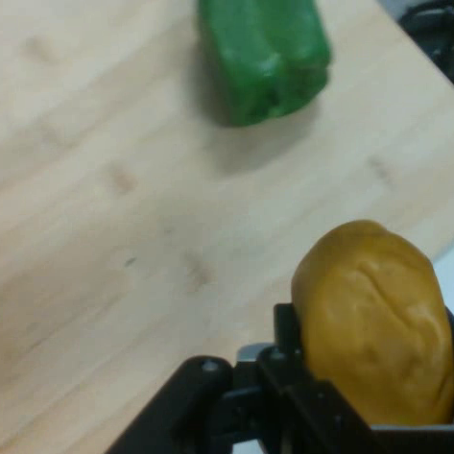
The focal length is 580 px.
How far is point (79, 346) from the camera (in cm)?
32.6
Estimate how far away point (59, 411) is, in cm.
31.9
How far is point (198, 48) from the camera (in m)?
0.368
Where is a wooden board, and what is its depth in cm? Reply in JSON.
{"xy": [134, 230], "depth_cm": 34.1}
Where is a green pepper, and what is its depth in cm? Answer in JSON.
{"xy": [267, 48], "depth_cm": 30.5}
